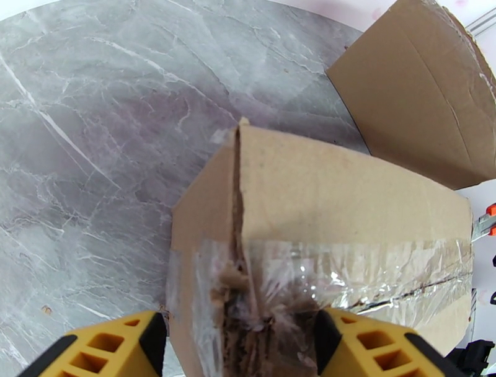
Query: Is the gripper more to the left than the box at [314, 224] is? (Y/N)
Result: Y
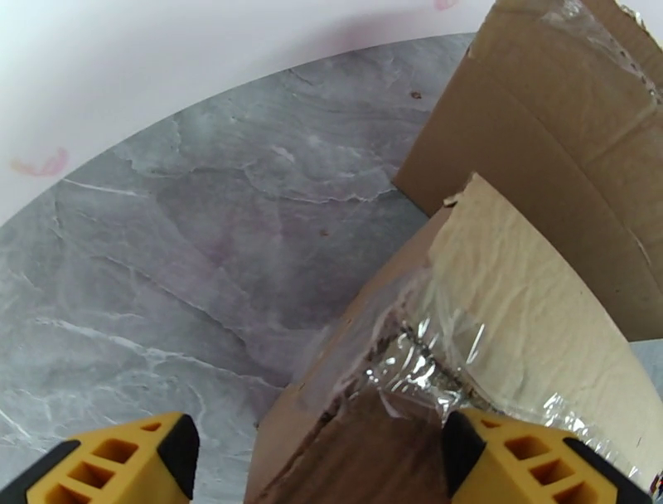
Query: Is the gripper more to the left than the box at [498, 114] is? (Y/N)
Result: Y
